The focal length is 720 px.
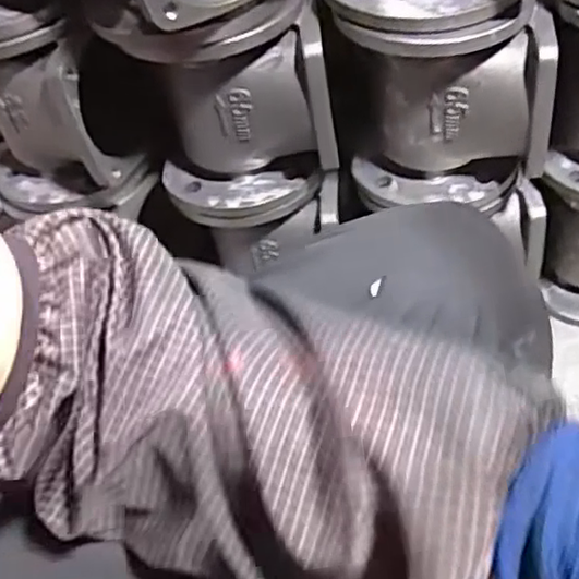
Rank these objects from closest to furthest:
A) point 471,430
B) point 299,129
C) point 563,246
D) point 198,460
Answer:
1. point 471,430
2. point 198,460
3. point 299,129
4. point 563,246

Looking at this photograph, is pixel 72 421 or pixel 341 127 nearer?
pixel 72 421

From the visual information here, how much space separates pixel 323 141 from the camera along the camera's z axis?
2.301 ft

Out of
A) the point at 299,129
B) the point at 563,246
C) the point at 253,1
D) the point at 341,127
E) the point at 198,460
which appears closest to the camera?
the point at 198,460

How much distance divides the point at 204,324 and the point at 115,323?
0.03m

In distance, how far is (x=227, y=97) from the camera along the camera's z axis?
65.5cm

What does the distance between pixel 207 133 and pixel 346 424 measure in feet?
1.80

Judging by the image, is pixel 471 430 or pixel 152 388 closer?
pixel 471 430

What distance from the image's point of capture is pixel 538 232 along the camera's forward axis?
2.358 ft

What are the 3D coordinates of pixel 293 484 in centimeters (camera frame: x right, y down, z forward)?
(0.2, 5.8, 21.9)

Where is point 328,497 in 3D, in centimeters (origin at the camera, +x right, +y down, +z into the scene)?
(1.2, 6.1, 21.6)

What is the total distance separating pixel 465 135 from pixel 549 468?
0.50 metres

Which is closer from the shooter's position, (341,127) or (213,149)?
(213,149)

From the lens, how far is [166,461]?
0.24m

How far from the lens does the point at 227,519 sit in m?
0.24

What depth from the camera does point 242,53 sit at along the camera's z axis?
24.08 inches

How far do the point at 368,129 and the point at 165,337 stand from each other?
716mm

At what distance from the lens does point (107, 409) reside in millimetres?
239

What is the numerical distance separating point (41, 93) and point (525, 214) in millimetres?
479

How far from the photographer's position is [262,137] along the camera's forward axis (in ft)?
2.28

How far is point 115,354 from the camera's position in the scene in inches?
9.36

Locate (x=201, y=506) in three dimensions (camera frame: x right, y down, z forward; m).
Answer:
(-0.027, 0.069, 0.238)
